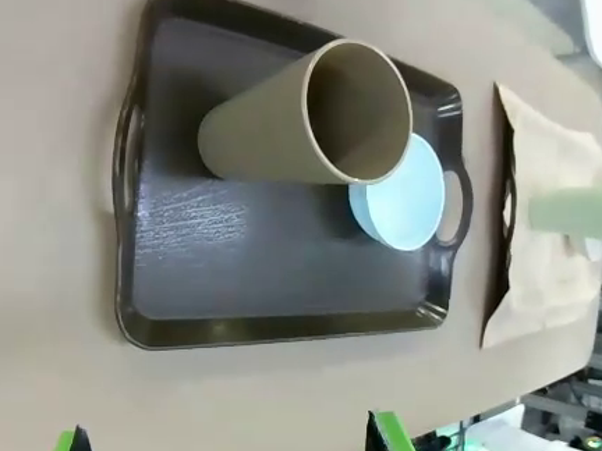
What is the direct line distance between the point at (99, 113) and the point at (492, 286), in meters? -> 0.563 m.
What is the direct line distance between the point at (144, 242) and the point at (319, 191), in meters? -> 0.179 m.
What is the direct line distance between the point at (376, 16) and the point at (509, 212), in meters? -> 0.318 m.
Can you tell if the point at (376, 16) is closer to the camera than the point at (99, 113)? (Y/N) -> N.
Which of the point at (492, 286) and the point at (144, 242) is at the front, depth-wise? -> The point at (144, 242).
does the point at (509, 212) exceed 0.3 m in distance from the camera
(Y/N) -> Y.
